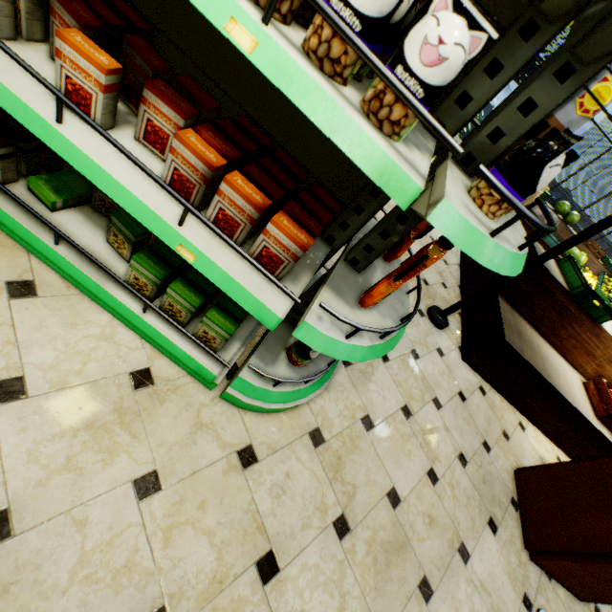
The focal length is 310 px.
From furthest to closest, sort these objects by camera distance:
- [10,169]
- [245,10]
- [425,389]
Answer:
[425,389] → [10,169] → [245,10]

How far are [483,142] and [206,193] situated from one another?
0.94 m

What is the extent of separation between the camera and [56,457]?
1.11 metres

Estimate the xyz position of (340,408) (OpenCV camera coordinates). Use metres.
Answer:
(0.22, 0.66, 1.97)

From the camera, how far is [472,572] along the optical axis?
1.91 meters

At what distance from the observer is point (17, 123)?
1.30 m

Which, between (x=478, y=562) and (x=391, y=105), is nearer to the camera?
(x=391, y=105)

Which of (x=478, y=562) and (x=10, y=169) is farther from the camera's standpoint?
(x=478, y=562)

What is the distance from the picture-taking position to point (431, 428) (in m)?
2.38

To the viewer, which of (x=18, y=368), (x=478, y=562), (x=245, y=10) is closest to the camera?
(x=245, y=10)

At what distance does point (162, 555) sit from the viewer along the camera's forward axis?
1.14m

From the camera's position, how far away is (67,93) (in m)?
0.95

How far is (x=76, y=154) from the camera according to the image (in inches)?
37.2

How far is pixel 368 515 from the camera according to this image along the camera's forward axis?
1.70 meters

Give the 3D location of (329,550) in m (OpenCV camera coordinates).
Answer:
(0.11, 1.19, 1.49)

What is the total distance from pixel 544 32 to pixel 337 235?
34.8 inches

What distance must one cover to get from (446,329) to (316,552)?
258cm

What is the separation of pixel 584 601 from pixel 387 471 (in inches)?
82.8

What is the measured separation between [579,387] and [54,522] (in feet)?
15.2

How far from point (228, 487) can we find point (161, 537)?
0.30 meters

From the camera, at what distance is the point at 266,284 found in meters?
1.10

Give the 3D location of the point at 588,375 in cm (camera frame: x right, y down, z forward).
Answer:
(342, 84, 370)

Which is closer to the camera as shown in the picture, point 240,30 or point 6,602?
point 240,30
